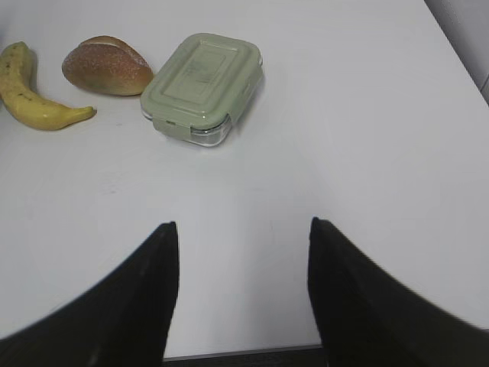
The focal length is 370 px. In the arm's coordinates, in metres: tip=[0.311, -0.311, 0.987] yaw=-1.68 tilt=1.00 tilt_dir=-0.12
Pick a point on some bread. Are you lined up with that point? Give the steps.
Bread: pixel (104, 65)
Going straight down, the gripper lands at: (234, 350)
Gap right in the picture ~ -0.156 m
Gap up in the picture ~ 0.305 m
Picture right, in the arm's axes = (cos(yaw), sin(yaw)) = (cos(-1.68), sin(-1.68)) = (-0.109, -0.994)
Picture up, in the arm's axes = (-sin(yaw), cos(yaw)) = (0.994, -0.109)
Move = gap right * picture right + gap up * picture up = -0.156 * (-0.109, -0.994) + 0.305 * (0.994, -0.109) = (0.320, 0.122) m
Goal = tip + move = (0.311, -0.311) + (0.320, 0.122) = (0.631, -0.189) m
Length of the move = sqrt(0.320**2 + 0.122**2) = 0.342 m
Lined up (within 0.02 m)? 0.342 >= 0.02, so no
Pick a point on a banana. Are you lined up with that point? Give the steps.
Banana: pixel (41, 114)
Going straight down, the gripper lands at: (234, 350)
Gap right in the picture ~ -0.227 m
Gap up in the picture ~ 0.256 m
Picture right, in the arm's axes = (cos(yaw), sin(yaw)) = (cos(-1.68), sin(-1.68)) = (-0.109, -0.994)
Picture up, in the arm's axes = (-sin(yaw), cos(yaw)) = (0.994, -0.109)
Move = gap right * picture right + gap up * picture up = -0.227 * (-0.109, -0.994) + 0.256 * (0.994, -0.109) = (0.279, 0.198) m
Goal = tip + move = (0.311, -0.311) + (0.279, 0.198) = (0.590, -0.113) m
Length of the move = sqrt(0.279**2 + 0.198**2) = 0.342 m
Lined up (within 0.02 m)? 0.342 >= 0.02, so no
